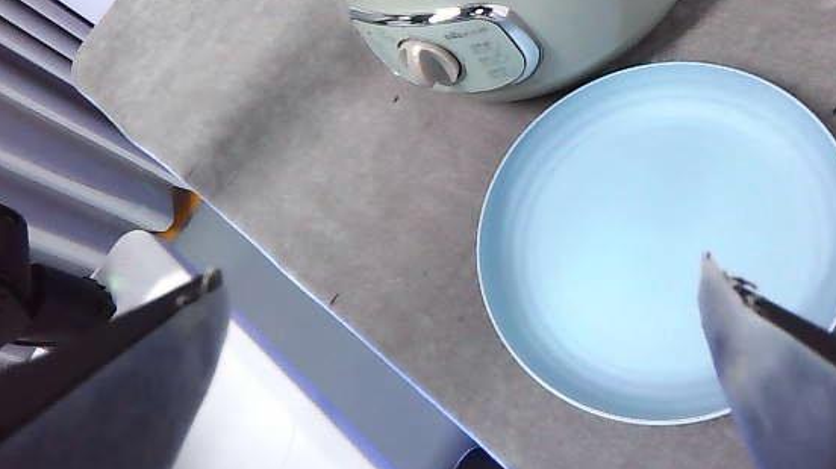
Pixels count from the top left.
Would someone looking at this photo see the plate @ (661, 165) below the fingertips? No.
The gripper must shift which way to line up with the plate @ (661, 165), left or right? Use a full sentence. In the photo, the plate @ (661, 165) is found to the right of the gripper.
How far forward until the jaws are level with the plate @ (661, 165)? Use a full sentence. Looking down the gripper's axis, the fingertips are behind the plate @ (661, 165) by 25cm.
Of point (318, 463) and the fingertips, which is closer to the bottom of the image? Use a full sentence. Point (318, 463) is nearer the bottom of the image than the fingertips.
